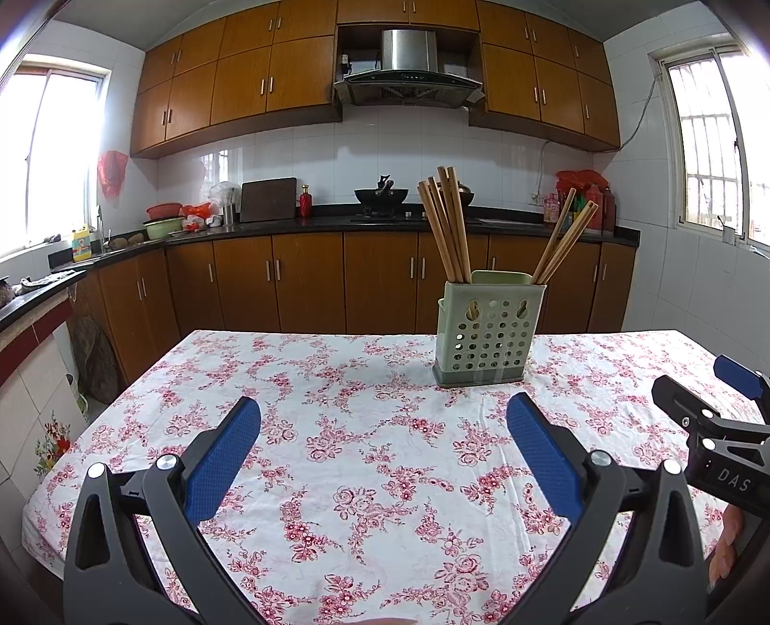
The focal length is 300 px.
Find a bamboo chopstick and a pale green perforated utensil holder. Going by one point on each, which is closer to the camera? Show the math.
Bamboo chopstick: at (423, 189), depth ≈ 25.2 cm
Pale green perforated utensil holder: at (487, 318), depth ≈ 33.0 cm
Depths: 25.2 < 33.0
Closer: bamboo chopstick
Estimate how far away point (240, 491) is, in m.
0.199
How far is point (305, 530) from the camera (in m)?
0.173
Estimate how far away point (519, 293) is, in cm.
32.0
